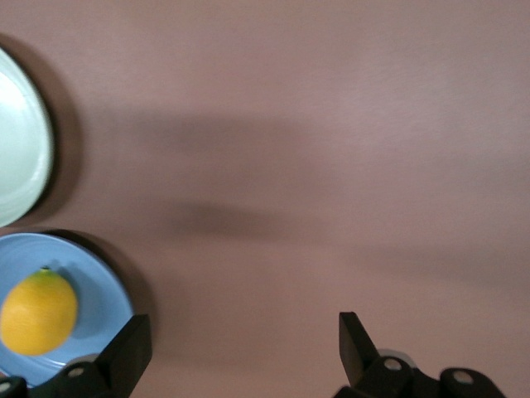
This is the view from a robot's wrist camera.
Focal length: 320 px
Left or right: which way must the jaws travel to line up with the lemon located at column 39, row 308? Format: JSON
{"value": "left"}
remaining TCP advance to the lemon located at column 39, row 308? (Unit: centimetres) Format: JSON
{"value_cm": 13.8}
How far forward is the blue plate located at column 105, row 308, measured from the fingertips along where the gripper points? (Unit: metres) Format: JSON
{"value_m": 0.183}
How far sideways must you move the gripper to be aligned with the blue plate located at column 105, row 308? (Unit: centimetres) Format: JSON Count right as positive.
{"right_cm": -16.7}
